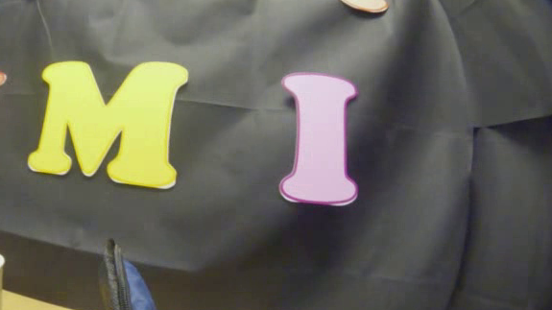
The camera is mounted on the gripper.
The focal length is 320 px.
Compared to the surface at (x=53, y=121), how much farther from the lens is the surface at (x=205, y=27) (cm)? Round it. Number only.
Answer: 10
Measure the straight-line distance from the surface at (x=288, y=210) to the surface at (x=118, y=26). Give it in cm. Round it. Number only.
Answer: 63
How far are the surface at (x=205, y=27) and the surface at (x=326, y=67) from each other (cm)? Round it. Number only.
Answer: 29
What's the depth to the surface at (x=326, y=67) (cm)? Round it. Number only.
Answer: 69
